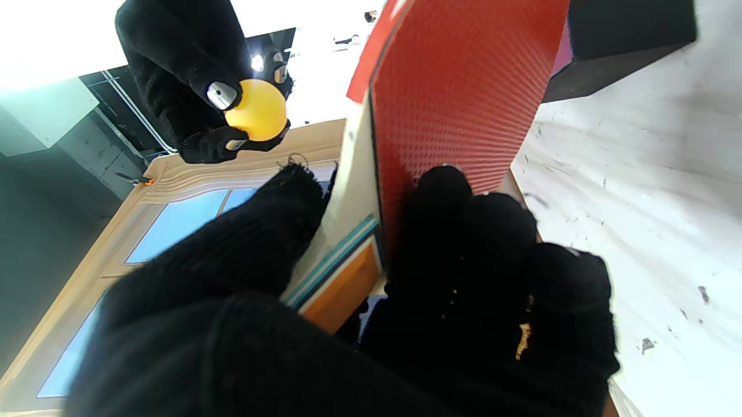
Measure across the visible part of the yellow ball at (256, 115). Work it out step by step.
Real span ≈ 3.6 cm
Edge pixels: (247, 134), (272, 84)
Span in the image = √((272 - 247)² + (134 - 84)²) = 56 px
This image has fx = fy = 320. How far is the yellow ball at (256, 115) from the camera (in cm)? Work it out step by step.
Distance from the camera = focal length · real span / span in the image = 320 · 3.6 / 56 = 20.6 cm
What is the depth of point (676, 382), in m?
0.255
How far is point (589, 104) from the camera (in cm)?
32.5
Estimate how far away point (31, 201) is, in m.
2.168
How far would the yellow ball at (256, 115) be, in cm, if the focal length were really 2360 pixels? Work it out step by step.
Distance from the camera = focal length · real span / span in the image = 2360 · 3.6 / 56 = 151.7 cm
